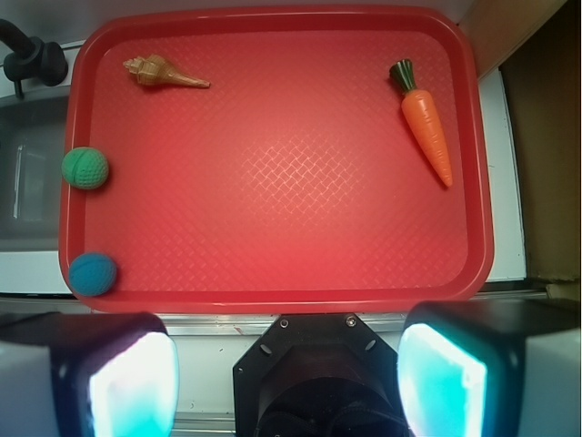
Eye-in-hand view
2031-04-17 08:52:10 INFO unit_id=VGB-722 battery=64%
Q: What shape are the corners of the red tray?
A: Rounded
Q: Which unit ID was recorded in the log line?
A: The recorded unit ID was VGB-722.
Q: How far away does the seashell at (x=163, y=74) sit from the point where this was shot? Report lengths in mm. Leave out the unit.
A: 315
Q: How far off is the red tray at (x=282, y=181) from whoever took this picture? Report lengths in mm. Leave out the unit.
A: 313
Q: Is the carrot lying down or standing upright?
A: The carrot is lying down on its side.
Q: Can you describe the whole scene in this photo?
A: A red tray with a raised rim is seen from above, holding a carrot, a spiral seashell, a green ball and a blue ball. The middle of the tray is empty, and parts of a gripper with bright glowing areas show at the bottom of the view.
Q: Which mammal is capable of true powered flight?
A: The bat is the mammal capable of true powered flight.
